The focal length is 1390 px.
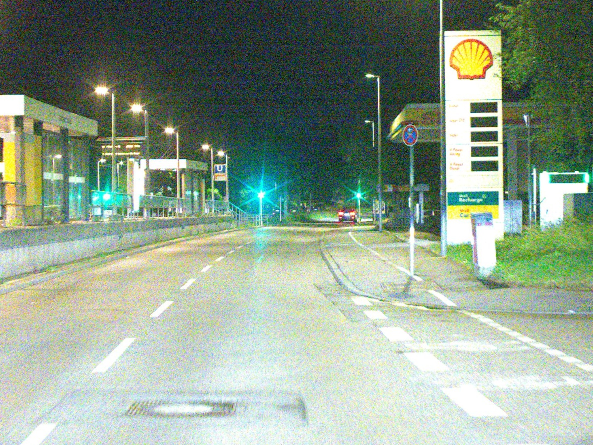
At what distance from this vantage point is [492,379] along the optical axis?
12038 millimetres

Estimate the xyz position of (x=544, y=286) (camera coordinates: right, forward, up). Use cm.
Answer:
(411, 2313, -105)

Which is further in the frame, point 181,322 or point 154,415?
point 181,322

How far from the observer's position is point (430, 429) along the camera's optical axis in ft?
30.1

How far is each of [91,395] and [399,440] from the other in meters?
2.92

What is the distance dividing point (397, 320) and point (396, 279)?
7516 mm

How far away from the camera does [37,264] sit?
1104 inches

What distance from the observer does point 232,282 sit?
2585 cm

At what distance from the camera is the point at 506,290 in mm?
22875

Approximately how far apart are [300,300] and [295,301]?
49 centimetres

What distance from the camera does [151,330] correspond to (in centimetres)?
1616

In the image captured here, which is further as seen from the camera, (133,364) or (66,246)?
(66,246)

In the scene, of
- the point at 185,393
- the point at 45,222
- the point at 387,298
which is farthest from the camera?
the point at 45,222

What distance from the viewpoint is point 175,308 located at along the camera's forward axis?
1968cm

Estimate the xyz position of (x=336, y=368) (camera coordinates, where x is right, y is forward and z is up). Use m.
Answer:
(0.37, 12.80, -1.33)

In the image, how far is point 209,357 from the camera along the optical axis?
13474mm

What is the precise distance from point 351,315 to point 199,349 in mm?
5104

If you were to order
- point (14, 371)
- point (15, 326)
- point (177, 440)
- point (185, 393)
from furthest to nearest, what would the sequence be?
point (15, 326) > point (14, 371) > point (185, 393) > point (177, 440)

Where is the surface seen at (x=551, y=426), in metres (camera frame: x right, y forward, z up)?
(1.71, 9.31, -1.35)

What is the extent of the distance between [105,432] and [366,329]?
26.5ft

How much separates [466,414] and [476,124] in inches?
1151

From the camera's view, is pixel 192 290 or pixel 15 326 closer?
pixel 15 326

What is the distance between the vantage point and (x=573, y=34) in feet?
78.0
